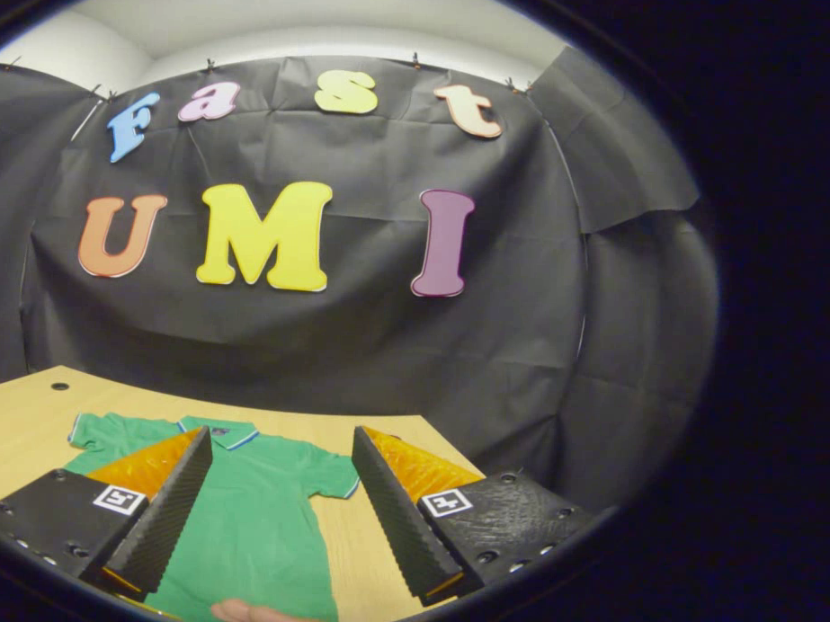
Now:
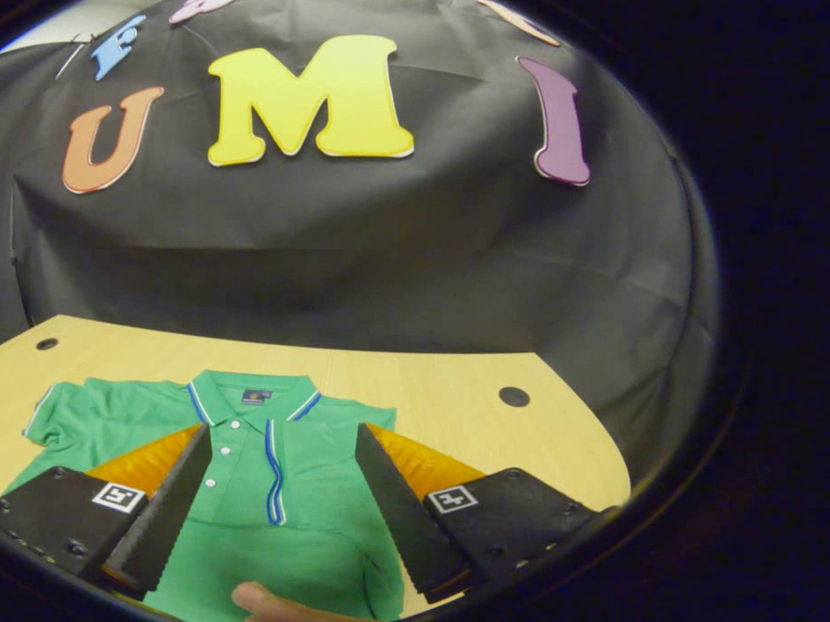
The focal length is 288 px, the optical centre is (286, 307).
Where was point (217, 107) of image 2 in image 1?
[205, 234]
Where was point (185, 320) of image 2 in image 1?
[166, 384]
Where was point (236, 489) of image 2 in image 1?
[210, 473]
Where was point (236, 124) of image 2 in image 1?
[217, 253]
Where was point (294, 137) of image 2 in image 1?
[253, 271]
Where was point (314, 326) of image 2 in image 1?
[256, 394]
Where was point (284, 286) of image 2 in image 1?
[238, 367]
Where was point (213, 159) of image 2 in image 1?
[199, 277]
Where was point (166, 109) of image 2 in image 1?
[168, 221]
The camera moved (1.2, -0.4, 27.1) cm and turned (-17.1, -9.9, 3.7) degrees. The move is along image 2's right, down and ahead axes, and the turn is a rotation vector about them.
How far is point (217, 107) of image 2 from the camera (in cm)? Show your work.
In image 1: (205, 234)
Lens distortion: too large to triangulate
Estimated depth ≈ 38.6 cm
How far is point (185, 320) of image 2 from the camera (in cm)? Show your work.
In image 1: (166, 384)
Lens distortion: too large to triangulate
Estimated depth ≈ 57.7 cm
